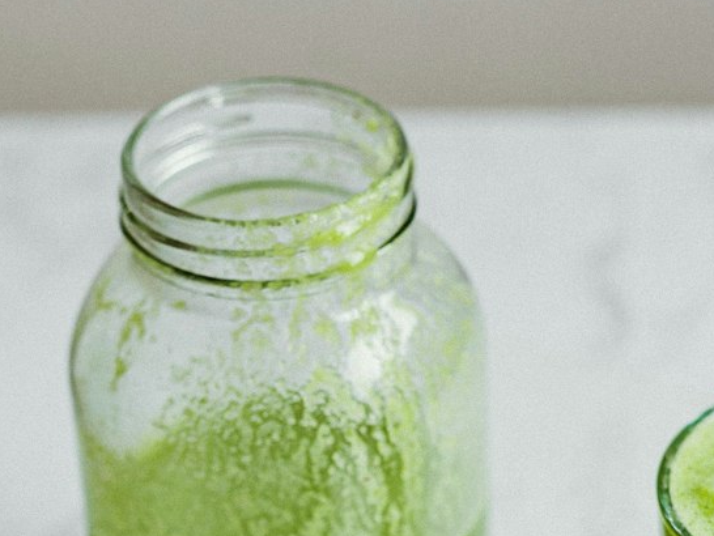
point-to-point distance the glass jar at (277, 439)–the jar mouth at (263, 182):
0.08 meters.
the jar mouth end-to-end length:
0.07 meters.
